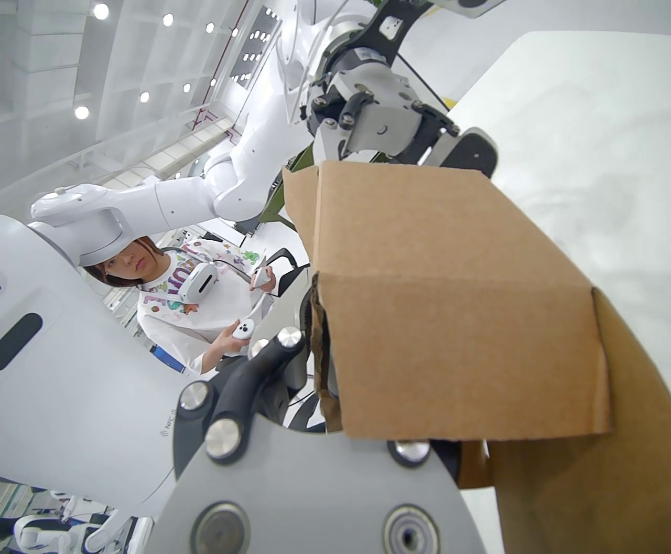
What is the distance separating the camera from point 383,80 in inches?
7.58

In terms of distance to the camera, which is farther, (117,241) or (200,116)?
(200,116)

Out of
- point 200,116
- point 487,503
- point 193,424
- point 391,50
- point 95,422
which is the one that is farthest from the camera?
point 200,116

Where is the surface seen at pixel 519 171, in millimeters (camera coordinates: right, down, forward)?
(227, -112, 292)

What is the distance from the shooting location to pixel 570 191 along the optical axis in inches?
9.09

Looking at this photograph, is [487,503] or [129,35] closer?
[487,503]

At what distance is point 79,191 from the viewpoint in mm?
394

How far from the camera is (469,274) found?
0.069m

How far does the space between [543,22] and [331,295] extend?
1897 millimetres

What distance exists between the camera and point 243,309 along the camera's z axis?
2.849ft

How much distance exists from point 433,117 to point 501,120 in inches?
10.46

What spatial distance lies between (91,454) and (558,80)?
77.2 cm

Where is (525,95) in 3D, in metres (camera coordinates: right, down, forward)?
(0.274, -0.238, 0.332)

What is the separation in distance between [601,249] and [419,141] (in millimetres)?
174

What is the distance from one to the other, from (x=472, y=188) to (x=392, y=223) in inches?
1.99

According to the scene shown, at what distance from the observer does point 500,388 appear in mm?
58

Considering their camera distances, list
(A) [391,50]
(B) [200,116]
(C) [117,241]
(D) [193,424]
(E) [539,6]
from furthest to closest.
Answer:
(B) [200,116] → (E) [539,6] → (C) [117,241] → (A) [391,50] → (D) [193,424]

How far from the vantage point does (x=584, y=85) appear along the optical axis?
256 millimetres

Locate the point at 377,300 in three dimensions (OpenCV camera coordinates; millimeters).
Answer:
(11, 9, 64)

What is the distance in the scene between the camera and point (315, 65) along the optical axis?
0.219 metres

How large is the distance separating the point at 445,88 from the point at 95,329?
2.113m

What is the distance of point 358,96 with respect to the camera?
0.167 m

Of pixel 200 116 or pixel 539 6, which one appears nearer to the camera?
pixel 539 6
